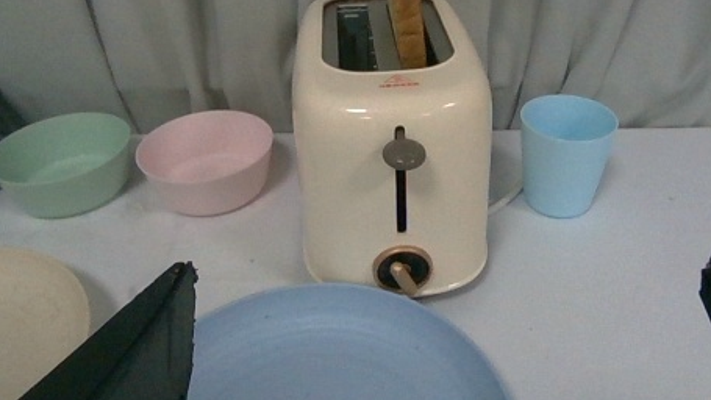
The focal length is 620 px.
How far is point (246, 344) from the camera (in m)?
0.394
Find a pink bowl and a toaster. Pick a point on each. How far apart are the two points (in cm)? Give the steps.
Pink bowl: at (205, 161), depth ≈ 58.9 cm
Toaster: at (393, 141), depth ≈ 36.0 cm
Gap in the image plane ≈ 17.2 cm
Depth gap = 58.9 - 36.0 = 22.9 cm
Straight-line distance = √(gap in the image plane² + depth gap²) = √(17.2² + 22.9²) = 28.6 cm
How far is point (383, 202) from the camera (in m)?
0.387
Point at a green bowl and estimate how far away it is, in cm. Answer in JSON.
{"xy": [66, 149], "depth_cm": 58.7}
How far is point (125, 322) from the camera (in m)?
0.085
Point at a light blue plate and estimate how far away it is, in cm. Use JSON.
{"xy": [330, 388], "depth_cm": 37.3}
